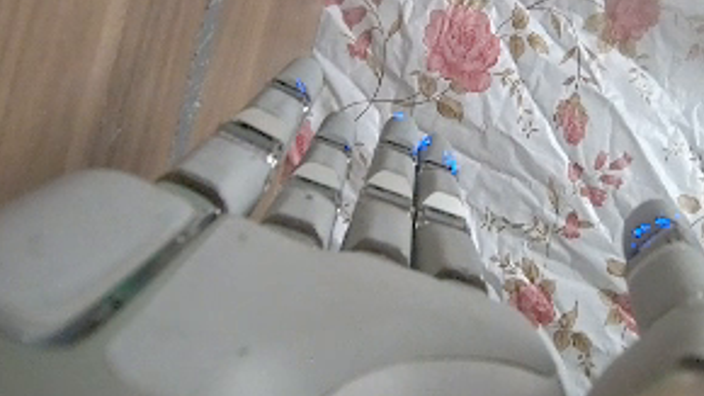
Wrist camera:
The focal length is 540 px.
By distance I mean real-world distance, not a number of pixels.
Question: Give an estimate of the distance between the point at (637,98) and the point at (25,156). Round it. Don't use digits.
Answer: Twenty inches

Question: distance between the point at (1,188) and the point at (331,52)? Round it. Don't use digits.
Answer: Fifteen inches

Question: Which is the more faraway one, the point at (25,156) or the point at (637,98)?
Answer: The point at (637,98)

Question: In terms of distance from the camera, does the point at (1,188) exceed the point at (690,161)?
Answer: No

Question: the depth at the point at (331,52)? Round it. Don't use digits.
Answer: Twenty-one inches

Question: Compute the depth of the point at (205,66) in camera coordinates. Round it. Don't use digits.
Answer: Eleven inches

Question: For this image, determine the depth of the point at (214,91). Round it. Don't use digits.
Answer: Twelve inches

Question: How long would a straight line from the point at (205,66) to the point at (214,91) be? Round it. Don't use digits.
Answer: One inch

